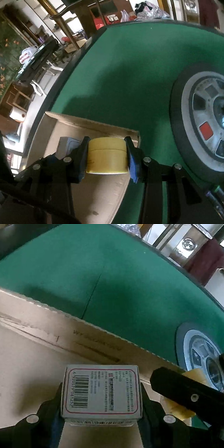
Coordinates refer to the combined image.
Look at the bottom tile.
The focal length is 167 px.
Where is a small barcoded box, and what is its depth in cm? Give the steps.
Pixel: (101, 392)
Opposite edges: (61, 394), (140, 396)
Apparent size = √((140 − 61)² + (396 − 394)²) = 79 px
Actual size ≈ 4.5 cm
Distance = focal length × actual size ÷ apparent size = 167 × 4.5 ÷ 79 = 9.5 cm
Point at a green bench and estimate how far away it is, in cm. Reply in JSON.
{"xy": [99, 270], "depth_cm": 23.0}
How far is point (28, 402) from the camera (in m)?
0.108
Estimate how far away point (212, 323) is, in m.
0.369
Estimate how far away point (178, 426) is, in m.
0.067
